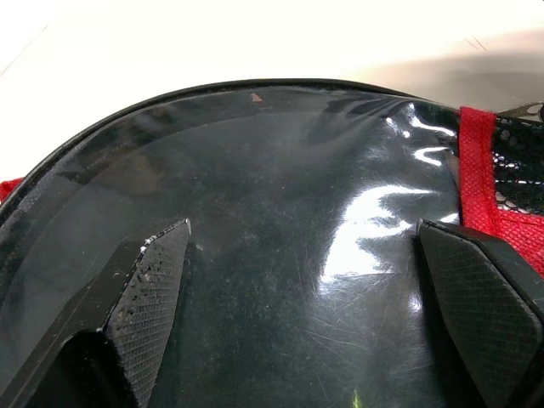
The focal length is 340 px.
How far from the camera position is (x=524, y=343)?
0.058 meters

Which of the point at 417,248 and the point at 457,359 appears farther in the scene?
the point at 417,248

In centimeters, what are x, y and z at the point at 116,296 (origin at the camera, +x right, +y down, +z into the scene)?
(-2.8, 1.7, 6.1)

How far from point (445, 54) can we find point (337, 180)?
0.121m

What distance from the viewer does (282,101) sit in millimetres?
144

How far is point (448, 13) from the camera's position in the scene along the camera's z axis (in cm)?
21.5

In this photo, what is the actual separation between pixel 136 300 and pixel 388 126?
10.7cm

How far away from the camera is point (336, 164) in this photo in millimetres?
123

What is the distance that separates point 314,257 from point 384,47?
14.6 cm

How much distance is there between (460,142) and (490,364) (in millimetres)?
78

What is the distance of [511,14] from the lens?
0.211 m

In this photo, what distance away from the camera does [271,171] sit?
4.98 inches

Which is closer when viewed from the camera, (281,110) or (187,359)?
(187,359)

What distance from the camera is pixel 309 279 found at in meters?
0.100

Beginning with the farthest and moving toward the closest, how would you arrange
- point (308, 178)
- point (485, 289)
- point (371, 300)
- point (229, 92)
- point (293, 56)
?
1. point (293, 56)
2. point (229, 92)
3. point (308, 178)
4. point (371, 300)
5. point (485, 289)

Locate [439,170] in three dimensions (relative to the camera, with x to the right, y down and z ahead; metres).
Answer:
(0.059, -0.012, 0.118)

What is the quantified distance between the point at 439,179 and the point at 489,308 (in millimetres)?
58

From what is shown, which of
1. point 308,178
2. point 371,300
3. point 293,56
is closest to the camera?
point 371,300

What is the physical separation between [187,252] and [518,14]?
0.819 ft

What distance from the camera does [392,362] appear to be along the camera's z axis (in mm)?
84

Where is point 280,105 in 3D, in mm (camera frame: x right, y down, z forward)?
(4, -43, 143)

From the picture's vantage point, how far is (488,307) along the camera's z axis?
6.7 centimetres
